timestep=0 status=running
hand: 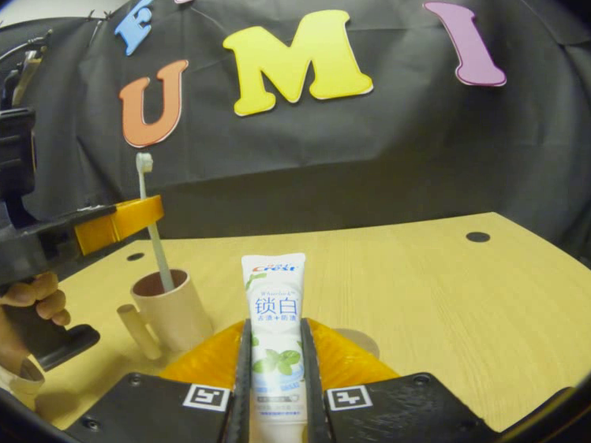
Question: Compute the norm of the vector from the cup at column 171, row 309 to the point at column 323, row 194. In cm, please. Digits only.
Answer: 44

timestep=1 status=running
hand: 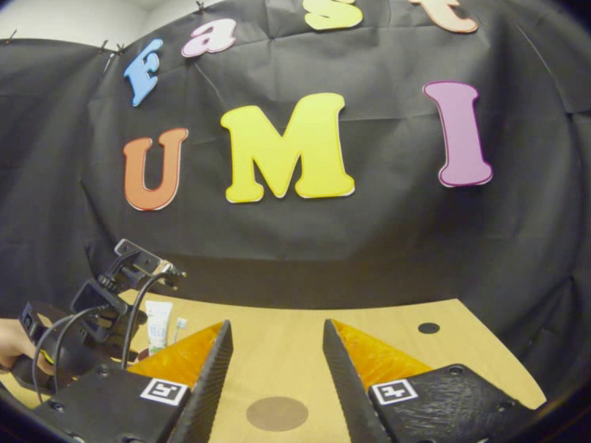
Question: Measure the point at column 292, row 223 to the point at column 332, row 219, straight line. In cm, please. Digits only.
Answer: 10

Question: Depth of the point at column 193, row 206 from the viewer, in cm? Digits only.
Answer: 70

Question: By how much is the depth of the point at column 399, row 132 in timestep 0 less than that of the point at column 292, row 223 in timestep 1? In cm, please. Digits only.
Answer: 15

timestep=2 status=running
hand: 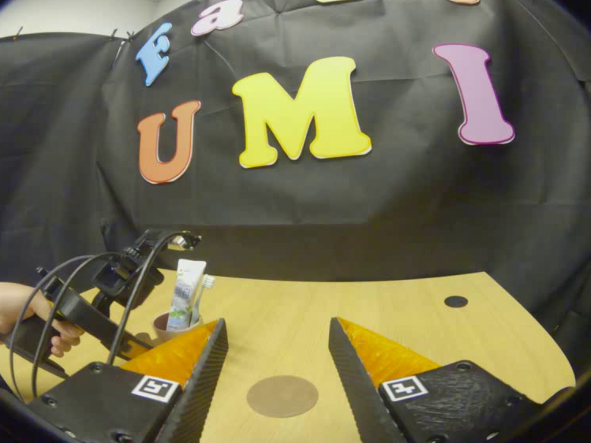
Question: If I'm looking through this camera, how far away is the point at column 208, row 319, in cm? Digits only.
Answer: 47

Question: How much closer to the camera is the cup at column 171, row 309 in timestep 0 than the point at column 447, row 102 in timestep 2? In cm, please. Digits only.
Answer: 20

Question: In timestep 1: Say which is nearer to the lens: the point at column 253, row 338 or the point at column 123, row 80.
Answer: point at column 253, row 338

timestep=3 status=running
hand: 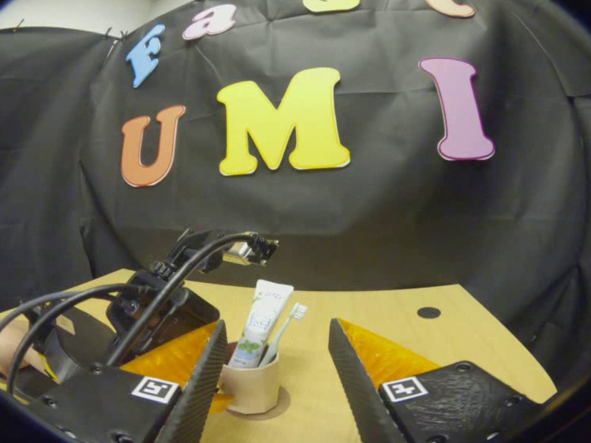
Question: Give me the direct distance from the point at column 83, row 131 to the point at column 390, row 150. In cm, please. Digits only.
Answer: 122

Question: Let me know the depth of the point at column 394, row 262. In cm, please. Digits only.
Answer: 58

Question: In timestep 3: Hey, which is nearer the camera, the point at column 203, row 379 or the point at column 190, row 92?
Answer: point at column 203, row 379

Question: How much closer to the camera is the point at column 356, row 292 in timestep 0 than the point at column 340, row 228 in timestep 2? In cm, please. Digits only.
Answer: 24

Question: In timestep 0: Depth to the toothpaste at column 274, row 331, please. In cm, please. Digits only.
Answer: 12

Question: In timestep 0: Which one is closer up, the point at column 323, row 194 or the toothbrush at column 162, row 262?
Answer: toothbrush at column 162, row 262

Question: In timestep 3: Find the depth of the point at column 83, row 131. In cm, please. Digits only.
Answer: 75

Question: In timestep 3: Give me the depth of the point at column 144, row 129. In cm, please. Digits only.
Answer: 72

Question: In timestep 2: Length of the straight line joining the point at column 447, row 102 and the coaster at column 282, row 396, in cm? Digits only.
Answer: 69

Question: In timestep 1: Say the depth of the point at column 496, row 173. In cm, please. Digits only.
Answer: 47

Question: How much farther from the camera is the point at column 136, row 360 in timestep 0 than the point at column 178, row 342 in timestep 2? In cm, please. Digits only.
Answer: 11

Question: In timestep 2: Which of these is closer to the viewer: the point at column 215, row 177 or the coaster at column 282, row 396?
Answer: coaster at column 282, row 396

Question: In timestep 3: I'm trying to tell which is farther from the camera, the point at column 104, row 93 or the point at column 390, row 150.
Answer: point at column 104, row 93

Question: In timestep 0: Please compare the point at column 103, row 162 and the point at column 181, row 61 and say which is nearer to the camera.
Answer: point at column 181, row 61

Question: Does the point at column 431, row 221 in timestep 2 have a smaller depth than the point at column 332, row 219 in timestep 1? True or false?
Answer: true

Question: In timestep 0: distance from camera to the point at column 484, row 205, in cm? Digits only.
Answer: 50

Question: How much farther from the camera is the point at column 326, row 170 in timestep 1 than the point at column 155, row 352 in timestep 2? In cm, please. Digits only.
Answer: 51

